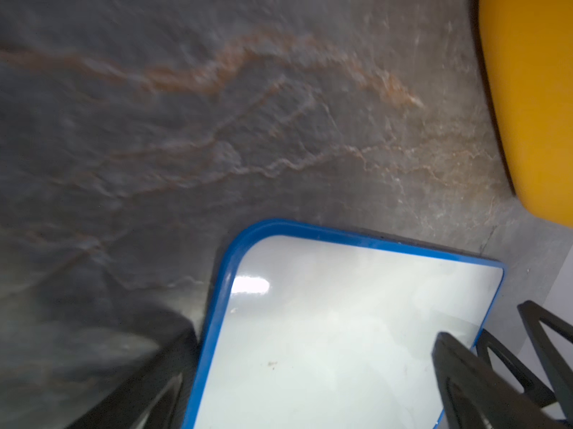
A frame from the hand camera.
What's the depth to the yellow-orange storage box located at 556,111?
10.9 centimeters
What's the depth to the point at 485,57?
12.3 centimeters
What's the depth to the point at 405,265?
15.0 centimeters
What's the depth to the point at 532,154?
14.1 centimeters
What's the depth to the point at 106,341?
8.6 centimeters
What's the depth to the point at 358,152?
10.9 centimeters
